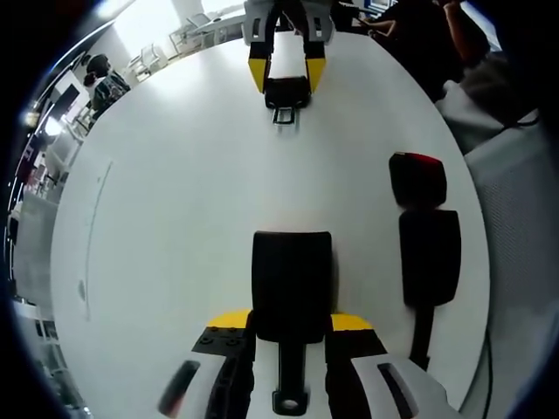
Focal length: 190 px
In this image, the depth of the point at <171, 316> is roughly 13.0 centimetres.
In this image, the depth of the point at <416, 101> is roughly 17.8 centimetres.
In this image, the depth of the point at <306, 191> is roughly 15.0 centimetres.
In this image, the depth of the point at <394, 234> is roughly 13.4 centimetres.
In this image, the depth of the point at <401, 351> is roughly 10.6 centimetres.
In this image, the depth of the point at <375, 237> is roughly 13.5 centimetres.
